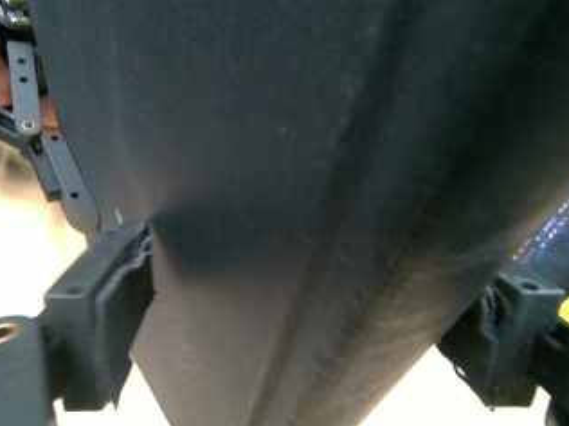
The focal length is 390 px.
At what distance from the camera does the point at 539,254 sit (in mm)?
264

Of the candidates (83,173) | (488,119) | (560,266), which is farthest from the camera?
(560,266)

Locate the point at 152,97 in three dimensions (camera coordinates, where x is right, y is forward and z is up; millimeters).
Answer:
(-30, 87, 26)

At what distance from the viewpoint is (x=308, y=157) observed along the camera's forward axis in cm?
5.2

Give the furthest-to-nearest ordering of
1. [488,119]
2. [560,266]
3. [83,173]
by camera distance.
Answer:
1. [560,266]
2. [83,173]
3. [488,119]

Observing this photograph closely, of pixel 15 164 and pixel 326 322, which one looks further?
pixel 15 164

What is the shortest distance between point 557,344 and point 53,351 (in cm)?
8.3

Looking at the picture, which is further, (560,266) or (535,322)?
(560,266)

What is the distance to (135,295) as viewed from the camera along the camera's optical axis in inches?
3.05

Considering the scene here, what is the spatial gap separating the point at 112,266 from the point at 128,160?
0.048m

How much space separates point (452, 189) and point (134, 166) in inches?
3.41

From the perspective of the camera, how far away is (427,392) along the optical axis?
0.226 m

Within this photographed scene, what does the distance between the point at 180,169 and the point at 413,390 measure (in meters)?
0.207

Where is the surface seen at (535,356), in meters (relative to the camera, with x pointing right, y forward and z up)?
(0.043, 0.071, -0.025)

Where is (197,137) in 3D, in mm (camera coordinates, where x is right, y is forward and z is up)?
(-14, 64, 12)

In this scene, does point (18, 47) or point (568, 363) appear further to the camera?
point (18, 47)

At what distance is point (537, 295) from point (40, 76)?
0.200 metres

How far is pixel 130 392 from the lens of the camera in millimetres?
189

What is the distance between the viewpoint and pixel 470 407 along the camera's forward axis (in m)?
0.225

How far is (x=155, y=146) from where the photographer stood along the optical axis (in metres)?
0.093

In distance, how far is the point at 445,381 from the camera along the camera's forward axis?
0.765 ft

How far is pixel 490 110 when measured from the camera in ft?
0.141
